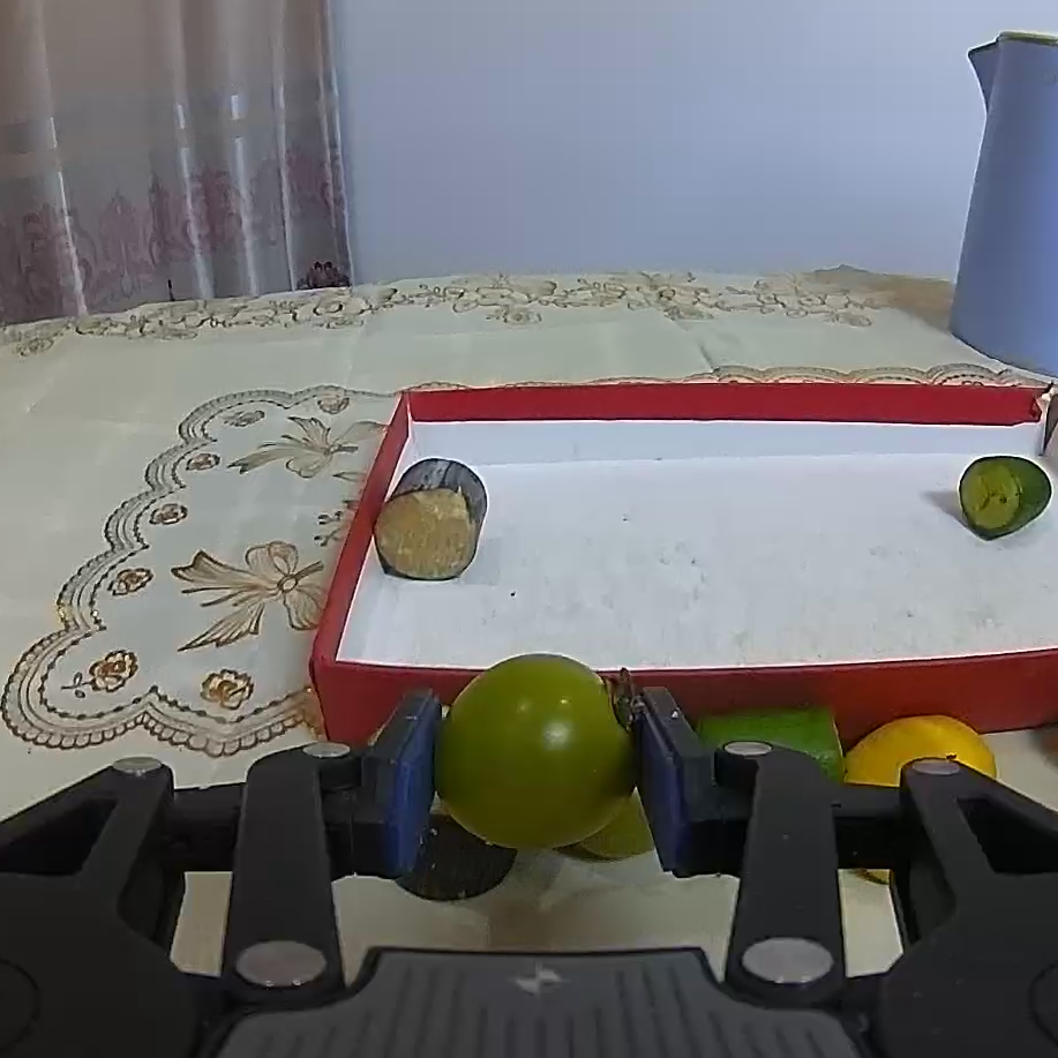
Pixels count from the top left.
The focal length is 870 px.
1. After exchanging the positions of the round green fruit at (533, 757) and the dark cut cylinder at (430, 518), would the camera see the dark cut cylinder at (430, 518) as the more distant of the two?
No
2. If you ran a tape measure from the lens to each object, which of the dark cut cylinder at (430, 518) or the round green fruit at (533, 757) would give the larger reading?
The dark cut cylinder
3. Sorting the image centre and the red-rimmed white tray at (732, 543) by x descending, which comes first, the object or the centre?
The object
